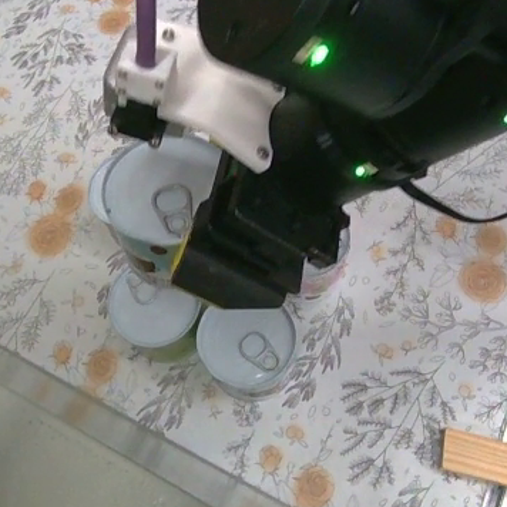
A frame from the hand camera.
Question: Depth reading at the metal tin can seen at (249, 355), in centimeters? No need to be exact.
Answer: 41cm

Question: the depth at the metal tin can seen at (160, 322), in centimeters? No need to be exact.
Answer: 43cm

